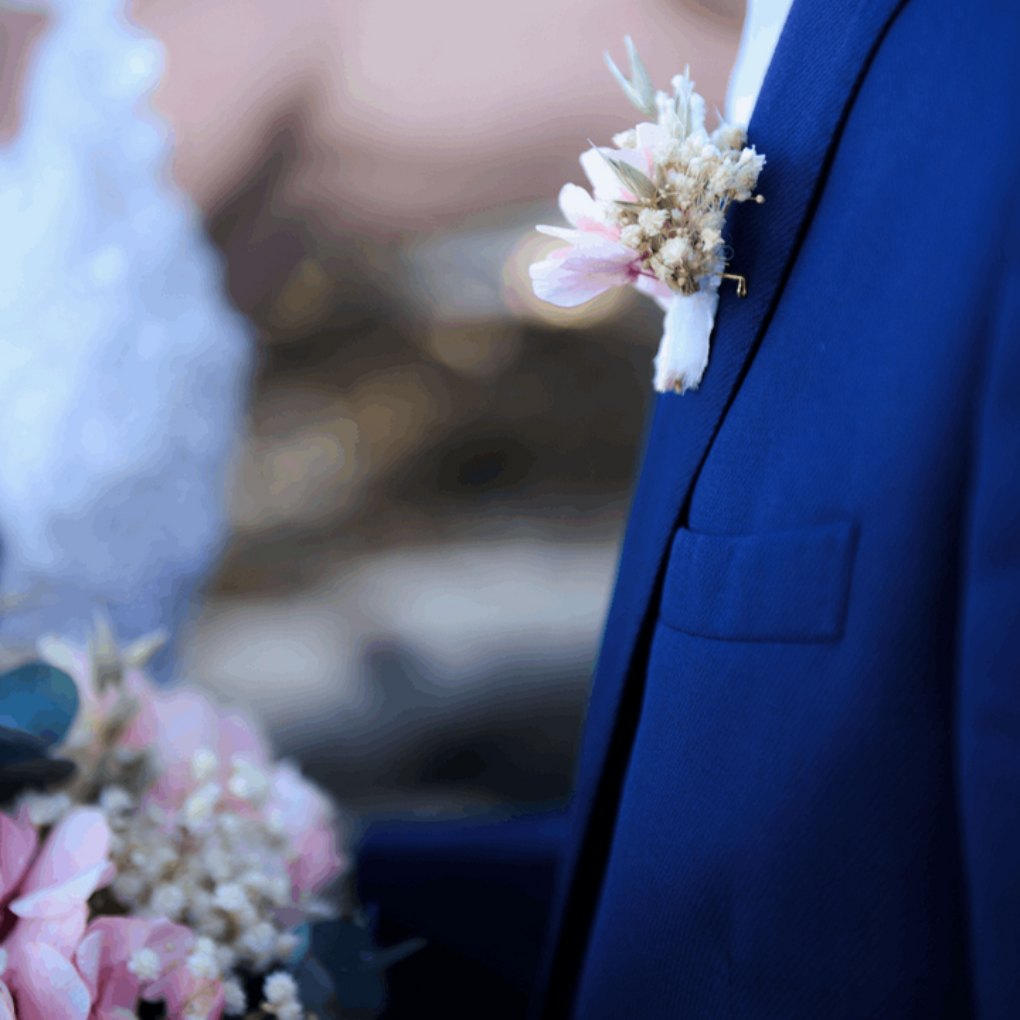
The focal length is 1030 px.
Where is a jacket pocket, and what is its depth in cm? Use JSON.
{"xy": [761, 584], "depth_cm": 40.9}
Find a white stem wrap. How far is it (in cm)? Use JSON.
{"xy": [686, 342], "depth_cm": 42.7}
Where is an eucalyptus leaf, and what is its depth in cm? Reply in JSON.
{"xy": [346, 968], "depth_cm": 43.0}
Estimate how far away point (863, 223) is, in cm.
38.3
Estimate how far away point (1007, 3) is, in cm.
34.5
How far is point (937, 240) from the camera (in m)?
0.35
